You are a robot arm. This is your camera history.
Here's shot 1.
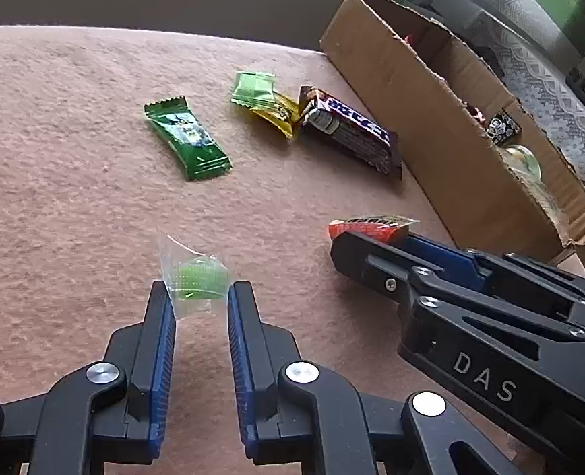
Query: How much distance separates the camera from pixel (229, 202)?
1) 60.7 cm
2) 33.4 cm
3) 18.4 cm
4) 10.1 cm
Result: 3
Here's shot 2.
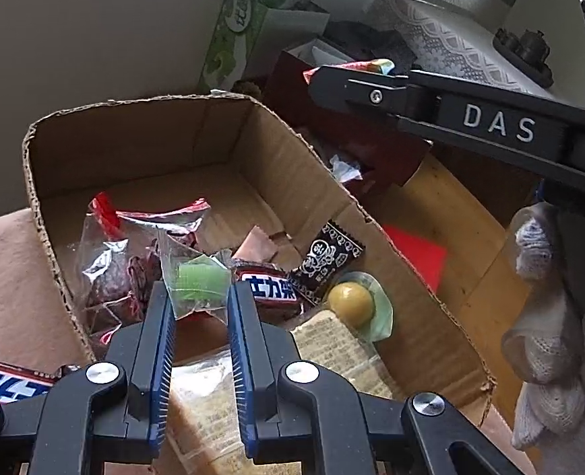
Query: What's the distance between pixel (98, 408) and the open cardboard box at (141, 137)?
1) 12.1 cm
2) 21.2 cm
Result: 2
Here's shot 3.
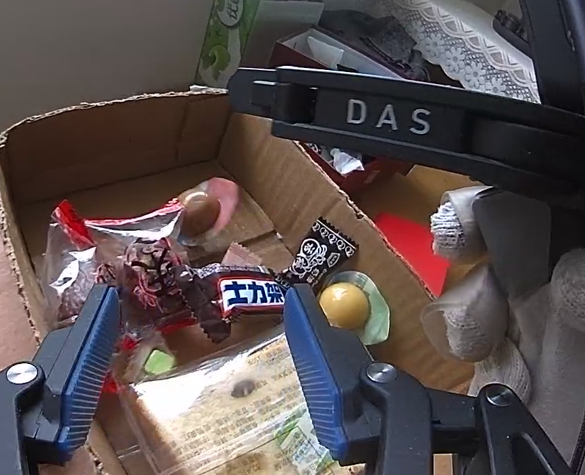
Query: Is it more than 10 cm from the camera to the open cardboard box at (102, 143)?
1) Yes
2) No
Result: 1
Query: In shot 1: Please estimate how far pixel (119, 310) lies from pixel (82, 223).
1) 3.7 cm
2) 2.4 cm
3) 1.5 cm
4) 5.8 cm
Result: 1
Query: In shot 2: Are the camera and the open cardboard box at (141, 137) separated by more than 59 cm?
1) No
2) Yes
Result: 1
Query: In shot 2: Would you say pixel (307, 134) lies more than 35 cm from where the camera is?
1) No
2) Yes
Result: 2
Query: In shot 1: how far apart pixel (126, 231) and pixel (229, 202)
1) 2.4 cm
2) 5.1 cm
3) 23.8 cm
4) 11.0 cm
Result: 2
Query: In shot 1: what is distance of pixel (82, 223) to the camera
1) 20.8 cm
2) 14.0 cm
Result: 2
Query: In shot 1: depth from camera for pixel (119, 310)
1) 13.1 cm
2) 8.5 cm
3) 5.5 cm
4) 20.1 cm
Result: 1
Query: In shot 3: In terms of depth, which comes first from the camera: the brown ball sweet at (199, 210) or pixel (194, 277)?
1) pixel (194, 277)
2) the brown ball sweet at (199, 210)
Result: 1
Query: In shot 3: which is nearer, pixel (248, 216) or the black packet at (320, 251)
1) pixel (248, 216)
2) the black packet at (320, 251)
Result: 2
